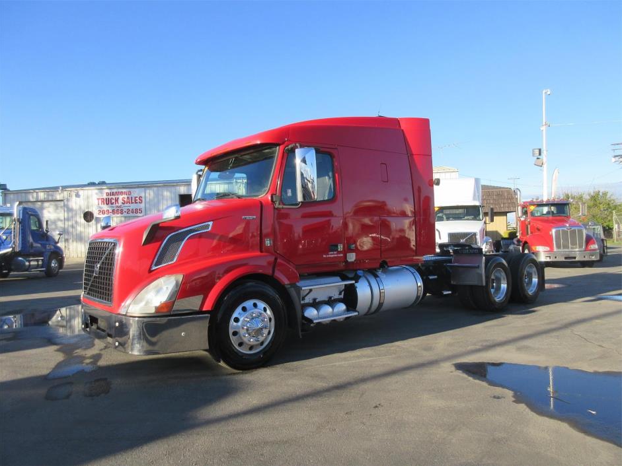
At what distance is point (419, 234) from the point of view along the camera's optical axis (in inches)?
290

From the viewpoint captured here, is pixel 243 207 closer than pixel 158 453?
No

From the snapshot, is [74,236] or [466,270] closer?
[466,270]

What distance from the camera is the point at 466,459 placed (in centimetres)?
317

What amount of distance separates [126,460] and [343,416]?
1.75 meters

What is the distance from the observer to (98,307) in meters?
5.14

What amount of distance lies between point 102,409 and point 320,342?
323 cm

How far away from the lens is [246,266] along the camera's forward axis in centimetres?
515

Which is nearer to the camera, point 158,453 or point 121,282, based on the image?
point 158,453

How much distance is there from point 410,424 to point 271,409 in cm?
123

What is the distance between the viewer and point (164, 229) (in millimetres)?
4933

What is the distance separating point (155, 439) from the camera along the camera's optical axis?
11.5ft

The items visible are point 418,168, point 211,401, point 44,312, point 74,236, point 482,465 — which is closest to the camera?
point 482,465

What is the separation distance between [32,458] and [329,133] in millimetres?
4836

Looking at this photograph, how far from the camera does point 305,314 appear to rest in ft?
19.0

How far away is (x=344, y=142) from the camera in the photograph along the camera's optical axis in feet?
21.0

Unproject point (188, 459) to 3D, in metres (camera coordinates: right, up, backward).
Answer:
(-0.87, -1.61, -3.20)

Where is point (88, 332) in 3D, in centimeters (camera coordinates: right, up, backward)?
(-266, -119, -538)

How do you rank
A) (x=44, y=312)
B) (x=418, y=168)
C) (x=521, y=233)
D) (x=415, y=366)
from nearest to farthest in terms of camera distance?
1. (x=415, y=366)
2. (x=418, y=168)
3. (x=44, y=312)
4. (x=521, y=233)

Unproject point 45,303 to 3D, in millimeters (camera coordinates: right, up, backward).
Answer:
(-6138, -1629, -10456)

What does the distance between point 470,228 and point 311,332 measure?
27.8ft

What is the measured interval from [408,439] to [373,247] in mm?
3497

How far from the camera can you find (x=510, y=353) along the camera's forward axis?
5.83 m
